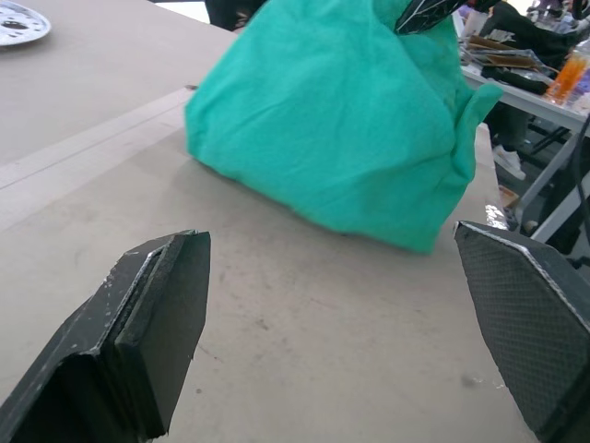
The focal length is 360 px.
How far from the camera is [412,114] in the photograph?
25.8cm

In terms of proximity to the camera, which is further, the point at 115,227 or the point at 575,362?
the point at 115,227

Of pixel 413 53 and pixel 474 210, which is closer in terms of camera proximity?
pixel 413 53

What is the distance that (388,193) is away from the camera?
0.897 feet

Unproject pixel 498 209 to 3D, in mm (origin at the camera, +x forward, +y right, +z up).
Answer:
(401, 224, 11)

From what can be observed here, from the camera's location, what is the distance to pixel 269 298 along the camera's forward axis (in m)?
0.235

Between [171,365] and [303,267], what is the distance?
0.642 ft

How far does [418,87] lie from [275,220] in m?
0.147

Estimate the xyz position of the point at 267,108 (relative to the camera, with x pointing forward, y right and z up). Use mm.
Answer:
(275, -22, 84)

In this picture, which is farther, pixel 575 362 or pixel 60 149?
pixel 60 149

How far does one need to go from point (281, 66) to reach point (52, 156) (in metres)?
0.207

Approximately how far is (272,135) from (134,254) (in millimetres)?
214

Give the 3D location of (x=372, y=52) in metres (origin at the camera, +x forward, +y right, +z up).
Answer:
(0.268, 0.057, 0.124)

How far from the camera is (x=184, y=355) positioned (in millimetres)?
74

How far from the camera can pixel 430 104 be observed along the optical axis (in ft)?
0.859

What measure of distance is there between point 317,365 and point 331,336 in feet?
0.076

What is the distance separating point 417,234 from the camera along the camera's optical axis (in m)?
0.291

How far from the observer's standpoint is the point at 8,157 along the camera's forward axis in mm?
291

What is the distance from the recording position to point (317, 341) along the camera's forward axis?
216 millimetres

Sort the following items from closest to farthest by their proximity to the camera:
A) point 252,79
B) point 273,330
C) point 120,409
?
point 120,409 → point 273,330 → point 252,79

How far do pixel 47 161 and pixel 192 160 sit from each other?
118mm

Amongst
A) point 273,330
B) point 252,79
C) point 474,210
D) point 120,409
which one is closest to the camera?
point 120,409

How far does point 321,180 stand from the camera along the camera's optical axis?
0.882 ft
